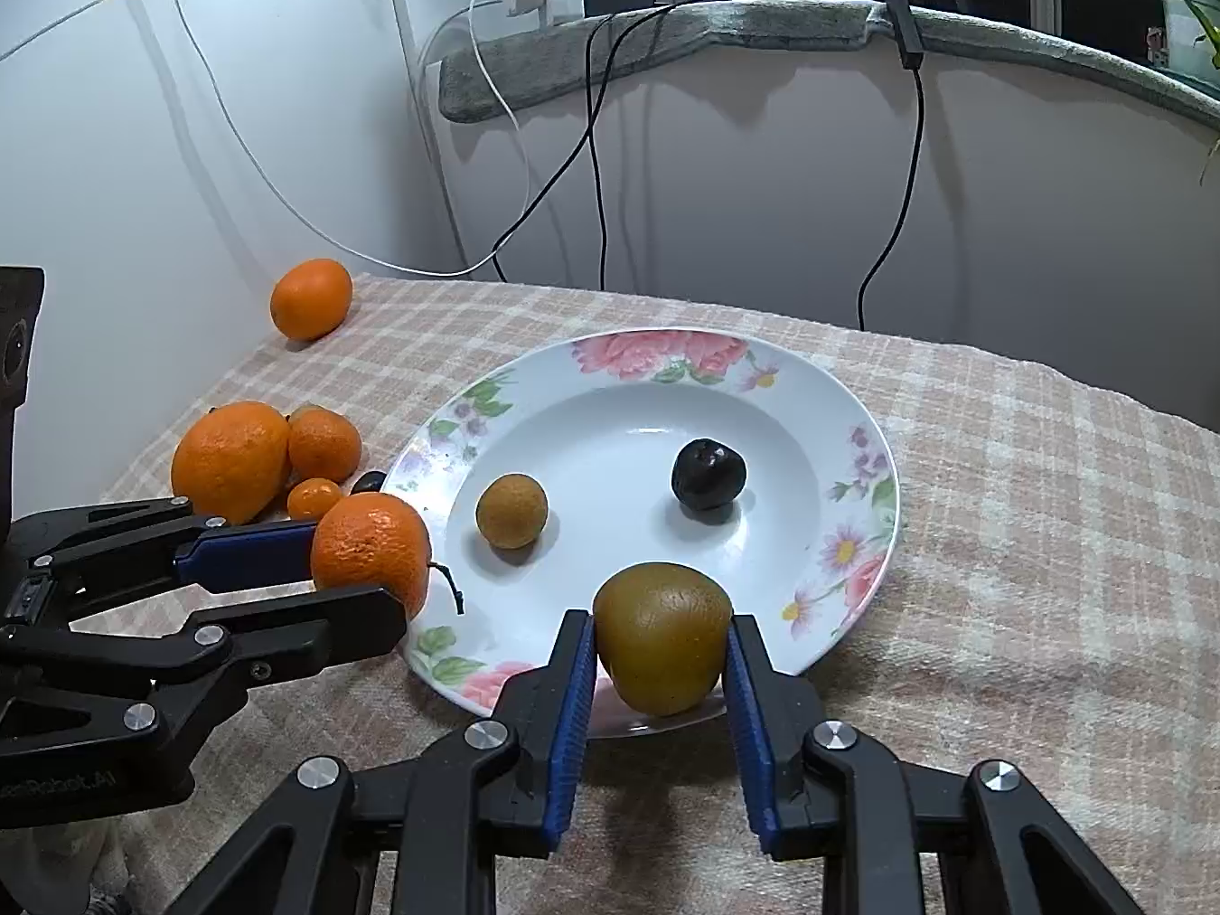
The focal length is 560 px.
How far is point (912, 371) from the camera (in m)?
0.260
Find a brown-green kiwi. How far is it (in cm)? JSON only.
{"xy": [663, 637], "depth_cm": 11.0}
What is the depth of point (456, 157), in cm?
51.0
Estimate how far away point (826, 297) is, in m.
0.448
